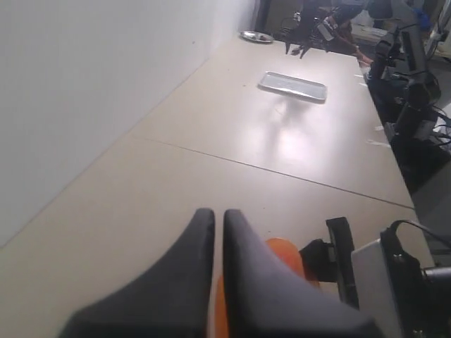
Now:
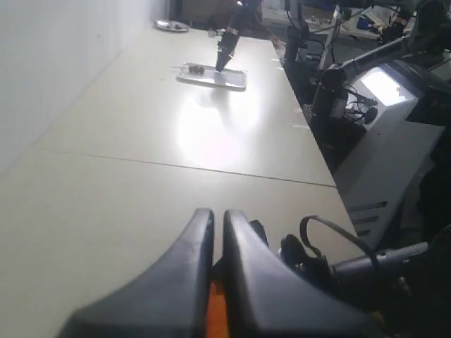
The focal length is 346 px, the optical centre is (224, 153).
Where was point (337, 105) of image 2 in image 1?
[423, 127]
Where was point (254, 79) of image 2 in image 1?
[335, 93]
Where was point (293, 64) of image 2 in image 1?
[378, 82]
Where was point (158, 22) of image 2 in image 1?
[244, 32]
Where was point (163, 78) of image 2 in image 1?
[245, 84]
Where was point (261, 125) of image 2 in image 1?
[338, 138]
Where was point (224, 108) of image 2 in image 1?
[302, 118]
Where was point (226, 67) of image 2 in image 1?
[307, 79]
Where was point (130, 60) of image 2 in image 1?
[216, 66]
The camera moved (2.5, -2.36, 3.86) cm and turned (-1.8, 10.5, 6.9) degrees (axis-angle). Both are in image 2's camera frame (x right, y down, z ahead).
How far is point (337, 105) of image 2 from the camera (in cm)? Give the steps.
Same point in image 1: (423, 127)
Lens distortion: small
With the camera's turn undone = (423, 127) rotated by (1.8, -10.5, -6.9) degrees = (342, 100)
Shift in x = 342 - 337 = 5 px, too small to triangulate
Estimated depth: about 112.4 cm
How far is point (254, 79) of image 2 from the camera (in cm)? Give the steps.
Same point in image 1: (335, 93)
Lens distortion: small
With the camera's turn undone = (335, 93) rotated by (1.8, -10.5, -6.9) degrees = (261, 75)
Shift in x = 261 - 254 = 7 px, too small to triangulate
Estimated depth: about 135.9 cm
